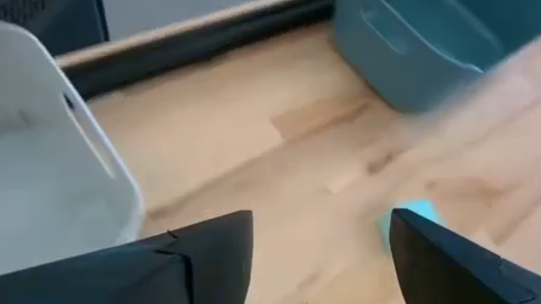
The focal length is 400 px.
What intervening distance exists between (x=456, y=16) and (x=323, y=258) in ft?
1.018

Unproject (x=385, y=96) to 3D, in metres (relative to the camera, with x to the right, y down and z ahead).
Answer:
(0.099, -0.047, 0.335)

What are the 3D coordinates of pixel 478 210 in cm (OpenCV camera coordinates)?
(16.4, 4.7, 30.4)

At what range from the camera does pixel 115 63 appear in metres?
0.289

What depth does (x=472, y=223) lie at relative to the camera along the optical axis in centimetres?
29.7

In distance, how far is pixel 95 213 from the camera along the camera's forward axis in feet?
0.800

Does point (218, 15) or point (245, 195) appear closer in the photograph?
point (245, 195)

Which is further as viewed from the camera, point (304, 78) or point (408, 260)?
point (304, 78)

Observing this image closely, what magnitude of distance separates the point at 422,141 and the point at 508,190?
83mm

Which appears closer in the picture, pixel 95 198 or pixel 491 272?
pixel 491 272

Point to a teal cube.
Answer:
(420, 206)

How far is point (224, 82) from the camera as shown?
318mm

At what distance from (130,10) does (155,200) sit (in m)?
1.373

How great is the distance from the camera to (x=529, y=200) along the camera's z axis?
32.0cm

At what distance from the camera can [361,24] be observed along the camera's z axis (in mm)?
310

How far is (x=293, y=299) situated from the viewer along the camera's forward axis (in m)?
0.243

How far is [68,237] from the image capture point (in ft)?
0.767

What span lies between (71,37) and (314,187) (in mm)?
634
